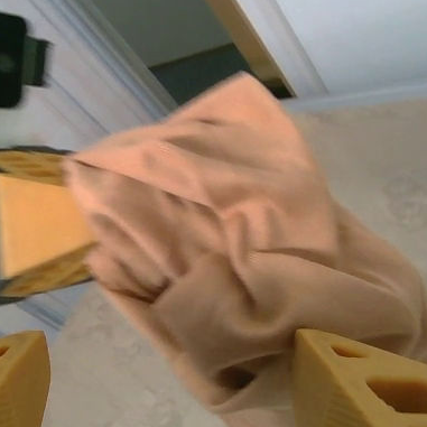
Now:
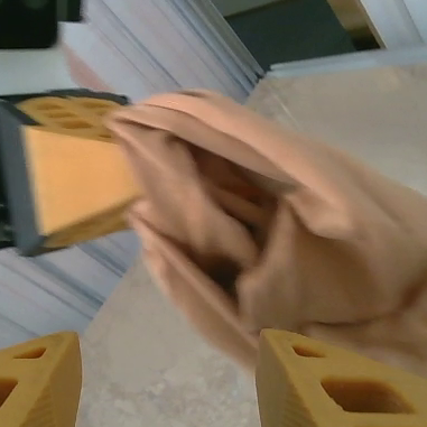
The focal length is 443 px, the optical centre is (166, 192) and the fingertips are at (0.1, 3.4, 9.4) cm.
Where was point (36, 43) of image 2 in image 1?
[1, 102]
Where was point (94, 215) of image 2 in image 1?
[56, 259]
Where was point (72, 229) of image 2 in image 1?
[33, 273]
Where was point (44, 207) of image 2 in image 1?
[7, 249]
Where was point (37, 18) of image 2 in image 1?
[4, 80]
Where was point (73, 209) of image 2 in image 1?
[35, 251]
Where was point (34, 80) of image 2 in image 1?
out of view
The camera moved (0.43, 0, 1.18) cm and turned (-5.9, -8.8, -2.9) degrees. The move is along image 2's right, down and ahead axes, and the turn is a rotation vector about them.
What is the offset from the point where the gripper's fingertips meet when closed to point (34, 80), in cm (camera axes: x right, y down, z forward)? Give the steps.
In image 1: out of view, so can't triangulate
Estimated depth ≈ 19.3 cm
Right of the camera = (x - centre x) · depth / focal length = (34 - 166) · 19.3 / 443 = -5.8 cm
Down from the camera = (y - centre y) · depth / focal length = (80 - 192) · 19.3 / 443 = -4.9 cm
Offset = (right, down, depth) - fingertips = (-5.8, -4.9, 19.3) - (0.1, 3.4, 9.4) = (-5.9, -8.3, 9.9) cm
Between the fingers? no
